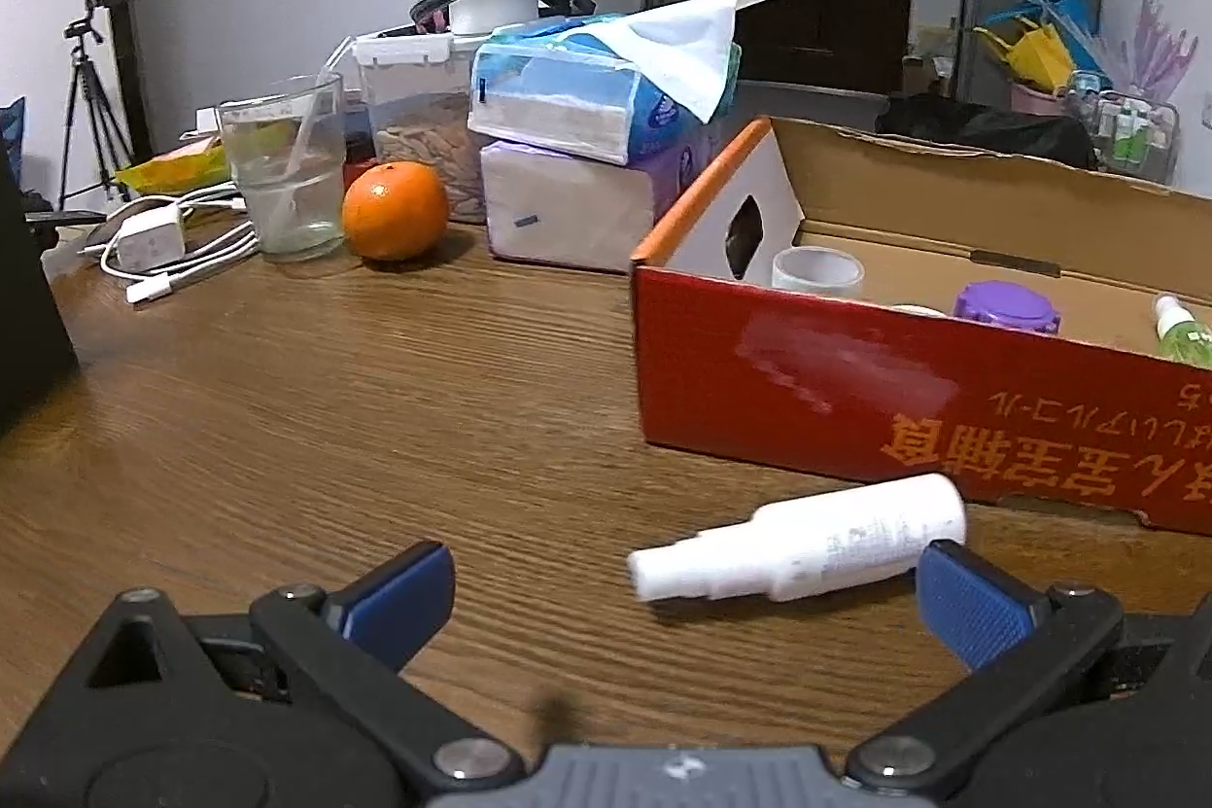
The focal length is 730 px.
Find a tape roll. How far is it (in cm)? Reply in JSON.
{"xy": [818, 271], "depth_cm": 35.6}
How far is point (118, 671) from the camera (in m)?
0.068
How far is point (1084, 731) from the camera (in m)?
0.057
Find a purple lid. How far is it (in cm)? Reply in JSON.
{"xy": [1003, 305], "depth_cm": 32.8}
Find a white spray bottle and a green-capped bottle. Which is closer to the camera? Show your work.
White spray bottle: at (804, 539), depth ~ 19.5 cm
Green-capped bottle: at (1188, 334), depth ~ 28.5 cm
Depths: 19.5 < 28.5
Closer to the camera: white spray bottle
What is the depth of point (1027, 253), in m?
0.407
